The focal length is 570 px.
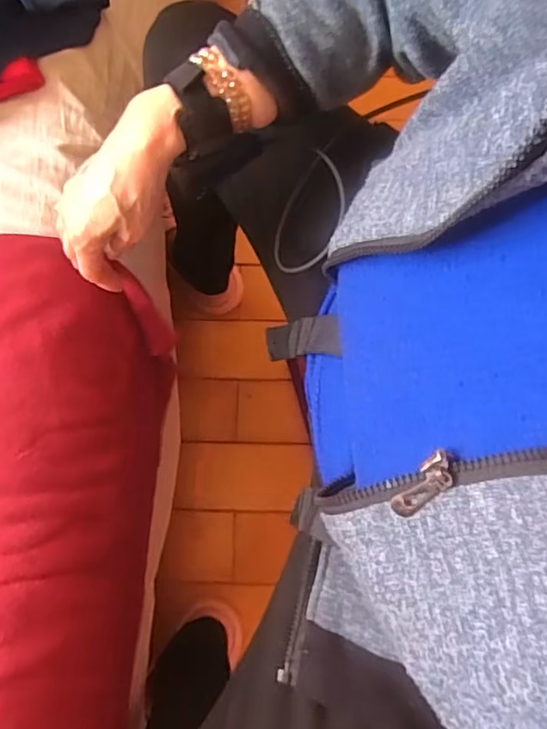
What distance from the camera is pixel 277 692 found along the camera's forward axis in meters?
0.423

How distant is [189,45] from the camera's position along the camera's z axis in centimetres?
51.4

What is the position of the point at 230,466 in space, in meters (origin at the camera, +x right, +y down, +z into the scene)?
(-0.064, 0.135, 0.851)

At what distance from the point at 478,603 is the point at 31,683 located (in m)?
0.351

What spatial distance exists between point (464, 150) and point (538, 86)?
0.119 ft

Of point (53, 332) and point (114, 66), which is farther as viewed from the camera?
point (114, 66)

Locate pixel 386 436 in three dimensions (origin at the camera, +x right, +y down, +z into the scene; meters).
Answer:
(0.049, 0.029, 0.266)

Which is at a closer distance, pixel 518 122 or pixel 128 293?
pixel 518 122

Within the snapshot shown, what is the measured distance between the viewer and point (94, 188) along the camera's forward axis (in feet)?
1.284

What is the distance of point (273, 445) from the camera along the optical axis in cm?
86.2

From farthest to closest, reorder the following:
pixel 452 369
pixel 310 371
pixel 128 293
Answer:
pixel 128 293 > pixel 310 371 > pixel 452 369

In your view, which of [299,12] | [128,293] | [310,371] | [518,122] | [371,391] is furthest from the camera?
[128,293]

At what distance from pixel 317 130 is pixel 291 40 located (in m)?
0.099

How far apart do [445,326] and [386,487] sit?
2.86 inches

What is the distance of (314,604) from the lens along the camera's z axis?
409 millimetres

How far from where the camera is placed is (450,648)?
240 mm

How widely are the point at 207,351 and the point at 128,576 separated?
42.2cm

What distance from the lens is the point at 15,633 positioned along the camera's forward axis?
43.7cm

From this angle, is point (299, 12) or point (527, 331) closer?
point (527, 331)

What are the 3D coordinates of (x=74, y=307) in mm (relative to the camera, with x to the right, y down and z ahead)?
(-171, -52, 481)

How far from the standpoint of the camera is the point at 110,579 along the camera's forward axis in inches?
19.11

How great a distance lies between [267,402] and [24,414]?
1.494 feet

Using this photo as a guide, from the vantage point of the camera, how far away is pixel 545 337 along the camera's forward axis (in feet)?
0.657
